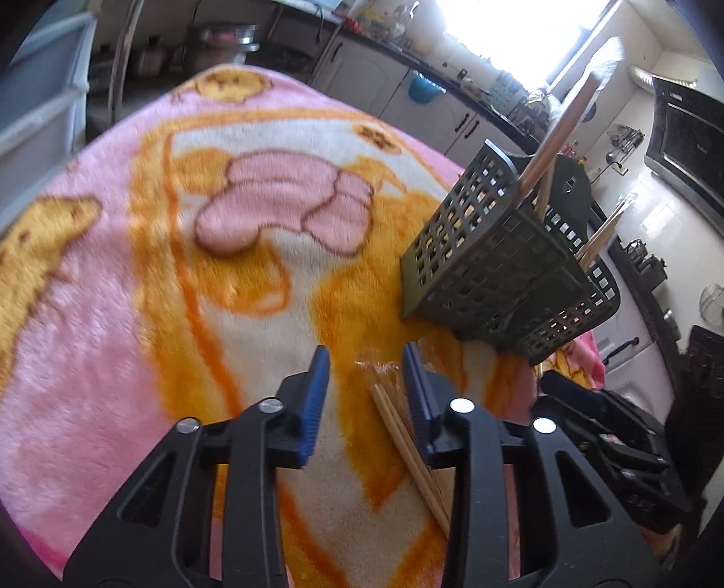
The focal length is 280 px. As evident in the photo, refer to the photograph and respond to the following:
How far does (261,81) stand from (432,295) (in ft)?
1.466

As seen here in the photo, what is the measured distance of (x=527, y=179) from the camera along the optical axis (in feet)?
0.383

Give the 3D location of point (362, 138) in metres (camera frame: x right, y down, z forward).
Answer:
(0.002, -0.224, 0.374)

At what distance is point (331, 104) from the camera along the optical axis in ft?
1.402

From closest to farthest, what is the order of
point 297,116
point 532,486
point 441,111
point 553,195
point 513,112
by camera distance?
point 532,486 → point 553,195 → point 297,116 → point 441,111 → point 513,112

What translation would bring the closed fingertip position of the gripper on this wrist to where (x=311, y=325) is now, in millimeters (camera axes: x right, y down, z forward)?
(-28, -14, 28)

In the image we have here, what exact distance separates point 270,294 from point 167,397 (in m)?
0.083

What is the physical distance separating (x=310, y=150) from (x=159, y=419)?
0.285m

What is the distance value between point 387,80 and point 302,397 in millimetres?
1533

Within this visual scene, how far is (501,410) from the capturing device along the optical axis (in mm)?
191

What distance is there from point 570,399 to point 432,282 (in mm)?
131

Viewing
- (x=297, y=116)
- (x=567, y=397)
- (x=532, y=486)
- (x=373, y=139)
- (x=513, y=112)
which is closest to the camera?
(x=532, y=486)

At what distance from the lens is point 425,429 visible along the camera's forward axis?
7.2cm

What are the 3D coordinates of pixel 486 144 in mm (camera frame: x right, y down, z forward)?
(86, -100, 160)

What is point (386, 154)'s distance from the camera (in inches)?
14.71

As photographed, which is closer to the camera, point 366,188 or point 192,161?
point 192,161

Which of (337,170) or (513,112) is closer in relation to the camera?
(337,170)

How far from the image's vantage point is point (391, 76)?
44.05 inches

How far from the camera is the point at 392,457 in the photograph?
0.432 ft

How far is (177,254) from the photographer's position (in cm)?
13.9

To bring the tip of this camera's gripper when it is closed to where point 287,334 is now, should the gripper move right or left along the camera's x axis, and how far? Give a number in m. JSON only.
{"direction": "left", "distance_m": 0.040}

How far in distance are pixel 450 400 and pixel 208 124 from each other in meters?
0.321

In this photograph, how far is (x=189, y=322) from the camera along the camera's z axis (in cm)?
12.3

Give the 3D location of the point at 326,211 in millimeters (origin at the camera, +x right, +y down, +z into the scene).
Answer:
(-29, -64, 226)

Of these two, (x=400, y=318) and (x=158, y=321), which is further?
(x=400, y=318)

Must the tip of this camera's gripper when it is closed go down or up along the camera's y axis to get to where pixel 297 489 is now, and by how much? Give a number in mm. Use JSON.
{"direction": "down", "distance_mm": 58}

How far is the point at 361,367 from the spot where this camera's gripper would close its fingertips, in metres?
0.029
